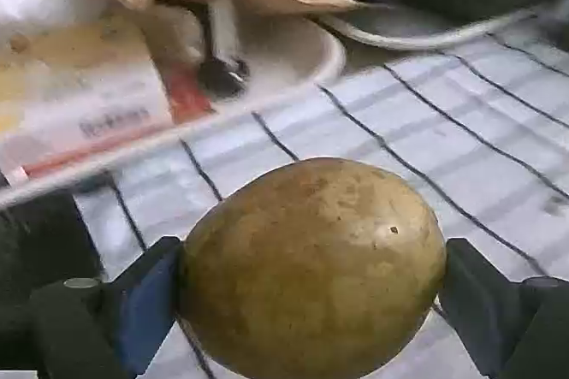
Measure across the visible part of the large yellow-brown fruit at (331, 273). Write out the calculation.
Real span: about 5.6 cm
Edge pixels: (177, 273), (443, 273)
Apparent span = 443 - 177 = 266 px
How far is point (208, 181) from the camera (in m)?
0.333
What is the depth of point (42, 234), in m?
0.289
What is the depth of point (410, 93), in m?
0.388
